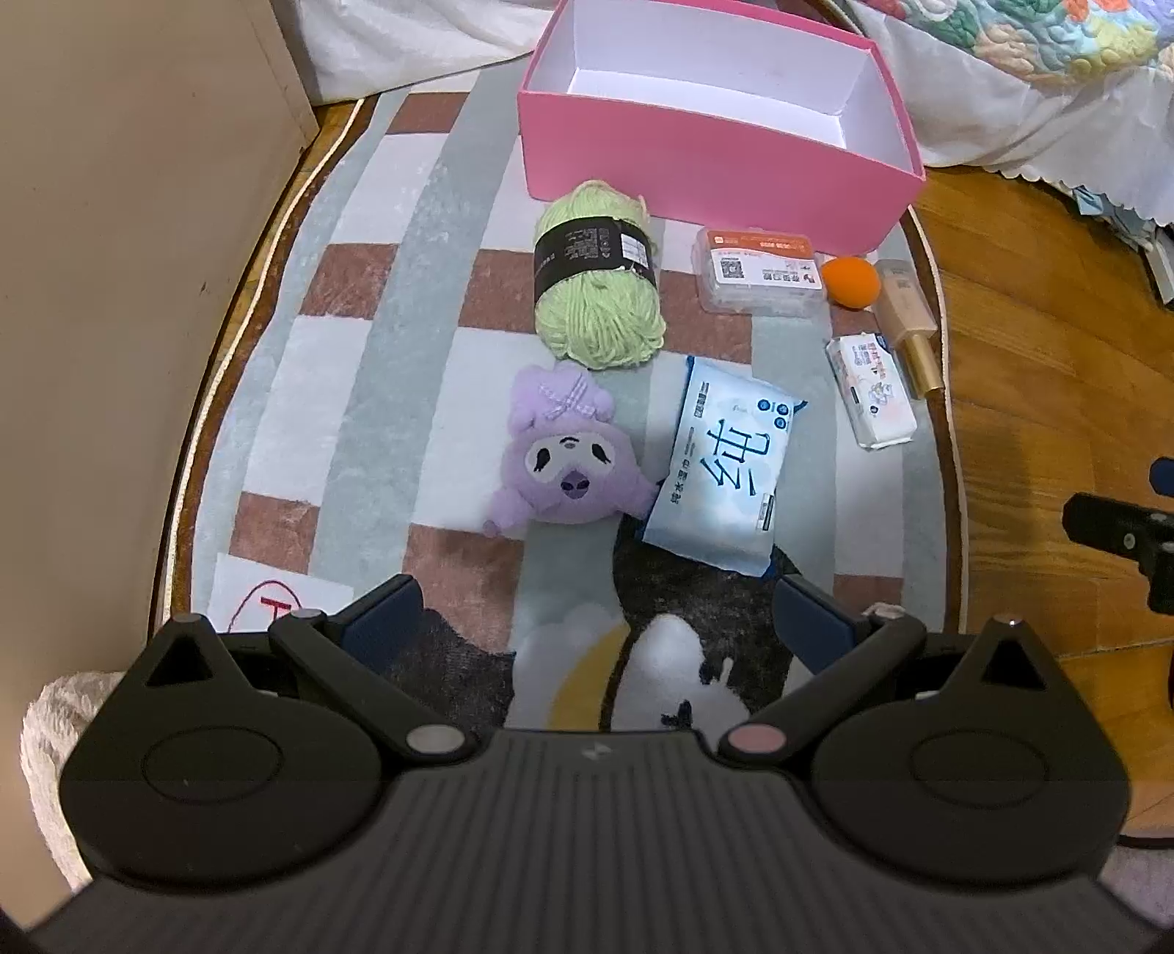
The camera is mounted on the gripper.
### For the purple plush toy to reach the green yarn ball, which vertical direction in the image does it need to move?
up

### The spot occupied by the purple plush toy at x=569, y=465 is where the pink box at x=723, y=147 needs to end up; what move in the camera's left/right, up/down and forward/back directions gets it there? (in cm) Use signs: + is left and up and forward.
[9.9, -20.7, -1.7]

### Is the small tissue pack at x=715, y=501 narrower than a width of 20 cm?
Yep

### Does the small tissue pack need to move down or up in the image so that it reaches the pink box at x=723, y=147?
up

